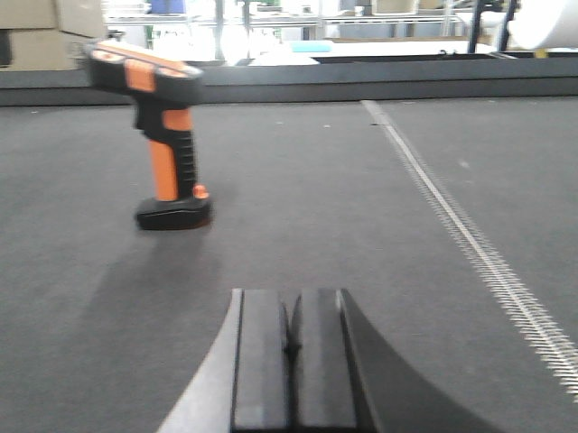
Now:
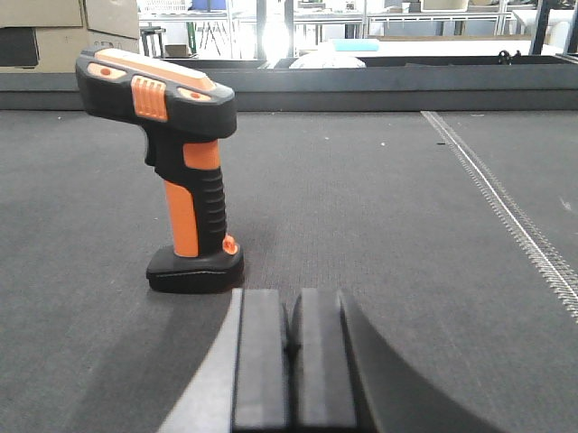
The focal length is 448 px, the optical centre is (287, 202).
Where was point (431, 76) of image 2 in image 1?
[369, 69]
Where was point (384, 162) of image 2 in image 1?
[327, 139]
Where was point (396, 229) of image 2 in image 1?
[331, 184]
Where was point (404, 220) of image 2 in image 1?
[338, 178]
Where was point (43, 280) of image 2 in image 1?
[49, 227]
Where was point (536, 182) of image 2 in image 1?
[445, 149]
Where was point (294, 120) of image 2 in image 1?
[252, 109]
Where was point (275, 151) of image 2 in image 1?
[235, 133]
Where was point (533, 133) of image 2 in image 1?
[451, 115]
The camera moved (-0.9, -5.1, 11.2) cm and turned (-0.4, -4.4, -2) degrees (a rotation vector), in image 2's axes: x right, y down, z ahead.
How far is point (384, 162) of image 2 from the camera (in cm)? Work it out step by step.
Match in image 1: (327, 139)
Lens distortion: small
Without the rotation = (327, 139) rotated by (0.4, 4.4, 2) degrees = (364, 137)
Parallax in y = 137 - 162 = -25 px
Pixels from centre = 137 - 202 = -65 px
Depth = (focal length × move down - pixels from centre × move ahead) / parallax = (448 × (-5.1) - (-65) × 11.2) / (-25) = (-2284.8 - (-728)) / (-25) = -1556.8 / (-25) = 62.3 cm
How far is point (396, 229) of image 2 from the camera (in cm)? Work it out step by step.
Match in image 1: (331, 184)
Lens distortion: small
Without the rotation = (331, 184) rotated by (0.4, 4.4, 2) degrees = (367, 183)
Parallax in y = 183 - 229 = -46 px
Pixels from centre = 183 - 202 = -19 px
Depth = (focal length × move down - pixels from centre × move ahead) / parallax = (448 × (-5.1) - (-19) × 11.2) / (-46) = (-2284.8 - (-212.8)) / (-46) = -2072 / (-46) = 45.0 cm
